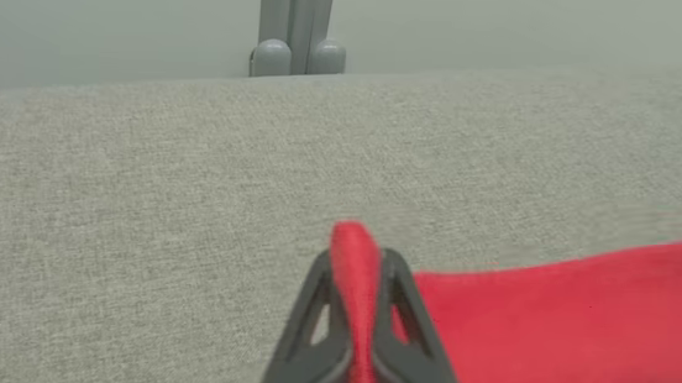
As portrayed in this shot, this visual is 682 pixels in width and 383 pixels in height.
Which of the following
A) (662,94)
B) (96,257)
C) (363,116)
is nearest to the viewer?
(96,257)

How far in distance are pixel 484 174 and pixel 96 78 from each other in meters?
0.438

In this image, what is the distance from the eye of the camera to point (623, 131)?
0.349 meters

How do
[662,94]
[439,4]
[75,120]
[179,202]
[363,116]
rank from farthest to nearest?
[439,4], [662,94], [363,116], [75,120], [179,202]

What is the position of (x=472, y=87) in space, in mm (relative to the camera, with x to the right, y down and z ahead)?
(82, -64, 377)

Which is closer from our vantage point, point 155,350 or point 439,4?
point 155,350

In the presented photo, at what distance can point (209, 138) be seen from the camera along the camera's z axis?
0.947ft

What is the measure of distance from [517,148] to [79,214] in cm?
21.5

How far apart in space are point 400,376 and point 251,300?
144 mm

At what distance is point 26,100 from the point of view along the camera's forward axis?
30.6 cm

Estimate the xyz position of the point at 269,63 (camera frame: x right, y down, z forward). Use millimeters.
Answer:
(-74, -134, 645)

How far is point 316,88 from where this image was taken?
35.0cm

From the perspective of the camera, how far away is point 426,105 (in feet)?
1.133

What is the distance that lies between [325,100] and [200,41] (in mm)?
319

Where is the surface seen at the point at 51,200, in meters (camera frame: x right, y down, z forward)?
(-0.115, 0.004, 0.238)

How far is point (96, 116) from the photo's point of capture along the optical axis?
0.297m

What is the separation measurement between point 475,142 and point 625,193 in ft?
0.257

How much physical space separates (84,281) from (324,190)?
106 millimetres

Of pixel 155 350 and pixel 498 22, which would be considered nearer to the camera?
pixel 155 350

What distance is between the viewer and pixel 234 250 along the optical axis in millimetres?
231

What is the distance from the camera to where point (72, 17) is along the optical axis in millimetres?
548

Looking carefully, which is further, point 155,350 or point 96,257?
point 96,257

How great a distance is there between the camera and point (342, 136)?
305mm
